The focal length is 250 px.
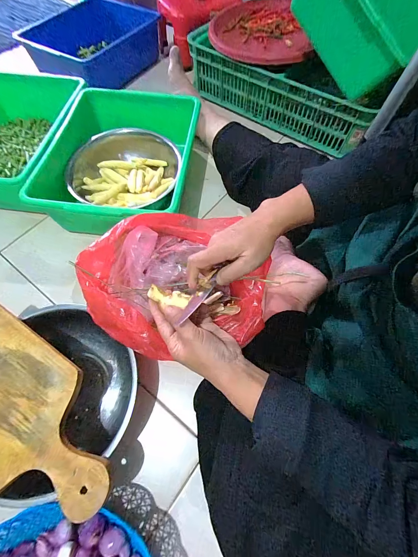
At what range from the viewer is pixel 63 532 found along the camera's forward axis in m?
0.324

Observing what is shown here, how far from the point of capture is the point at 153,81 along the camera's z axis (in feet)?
3.056

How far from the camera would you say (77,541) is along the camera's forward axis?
0.308 metres

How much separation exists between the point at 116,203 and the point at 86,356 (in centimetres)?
33.8

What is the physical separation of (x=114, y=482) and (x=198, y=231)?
418 mm

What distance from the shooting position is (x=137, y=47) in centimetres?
86.4

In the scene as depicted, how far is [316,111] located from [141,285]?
0.633 metres

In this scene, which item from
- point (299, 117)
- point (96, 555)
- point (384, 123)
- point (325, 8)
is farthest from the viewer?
point (299, 117)

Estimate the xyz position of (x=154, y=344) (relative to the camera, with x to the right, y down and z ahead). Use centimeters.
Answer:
(-7.3, 8.9, 33.2)

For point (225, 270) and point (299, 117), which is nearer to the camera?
point (225, 270)

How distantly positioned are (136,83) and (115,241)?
872 mm

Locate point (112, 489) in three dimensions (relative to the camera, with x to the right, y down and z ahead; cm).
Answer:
(-14.7, 32.1, 37.4)

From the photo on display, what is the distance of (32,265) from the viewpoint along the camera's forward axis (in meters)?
0.550

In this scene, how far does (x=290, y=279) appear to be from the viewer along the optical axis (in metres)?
0.465

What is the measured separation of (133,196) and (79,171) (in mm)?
230

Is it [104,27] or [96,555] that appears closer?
[96,555]

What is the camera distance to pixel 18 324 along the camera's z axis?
1.274ft

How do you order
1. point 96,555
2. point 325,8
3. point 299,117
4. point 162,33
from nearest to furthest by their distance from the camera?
point 96,555 < point 325,8 < point 299,117 < point 162,33

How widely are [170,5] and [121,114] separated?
0.476 meters

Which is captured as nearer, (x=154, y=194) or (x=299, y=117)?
(x=154, y=194)

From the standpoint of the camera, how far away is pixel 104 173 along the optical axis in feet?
2.038

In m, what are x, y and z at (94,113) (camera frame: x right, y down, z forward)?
(-0.321, -0.464, 0.695)

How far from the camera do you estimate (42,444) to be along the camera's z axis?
0.320 meters
